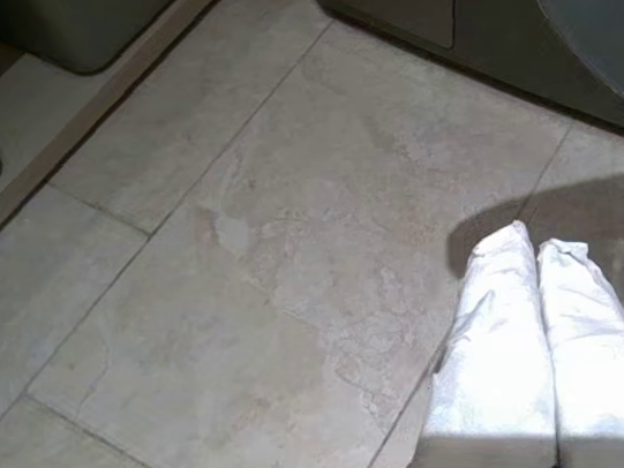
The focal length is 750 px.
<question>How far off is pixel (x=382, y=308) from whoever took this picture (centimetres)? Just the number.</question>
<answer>77.8</answer>
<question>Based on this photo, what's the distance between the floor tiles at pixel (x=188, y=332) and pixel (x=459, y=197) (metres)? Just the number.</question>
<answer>0.324</answer>
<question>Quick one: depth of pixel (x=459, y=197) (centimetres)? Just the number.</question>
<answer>83.2</answer>
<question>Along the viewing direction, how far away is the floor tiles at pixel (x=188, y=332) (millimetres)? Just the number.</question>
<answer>800</answer>
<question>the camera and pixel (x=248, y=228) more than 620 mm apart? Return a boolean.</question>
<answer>true</answer>
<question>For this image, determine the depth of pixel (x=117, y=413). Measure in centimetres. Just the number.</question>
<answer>76.7</answer>
